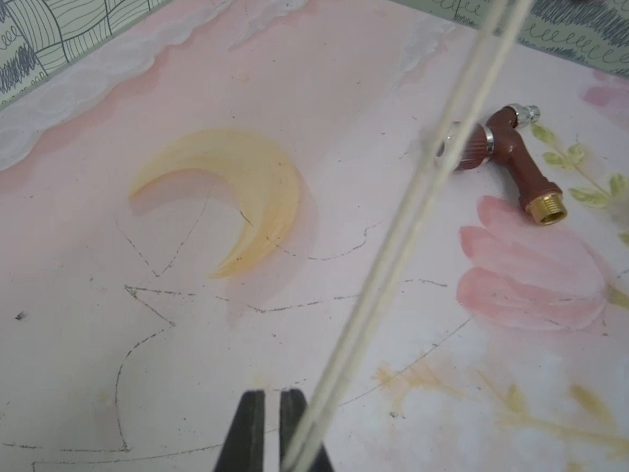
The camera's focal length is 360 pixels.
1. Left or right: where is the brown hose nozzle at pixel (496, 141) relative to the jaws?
right
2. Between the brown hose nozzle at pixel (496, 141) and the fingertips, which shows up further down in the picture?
the fingertips
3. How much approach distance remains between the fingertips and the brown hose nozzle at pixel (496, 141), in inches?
roughly 9.0 in
